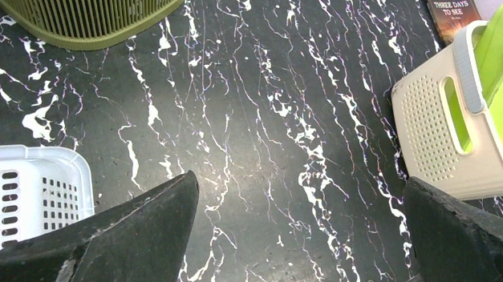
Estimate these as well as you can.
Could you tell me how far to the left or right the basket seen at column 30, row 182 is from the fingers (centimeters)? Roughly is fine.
Left: 24cm.
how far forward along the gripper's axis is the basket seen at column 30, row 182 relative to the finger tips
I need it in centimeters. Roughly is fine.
Approximately 8cm.
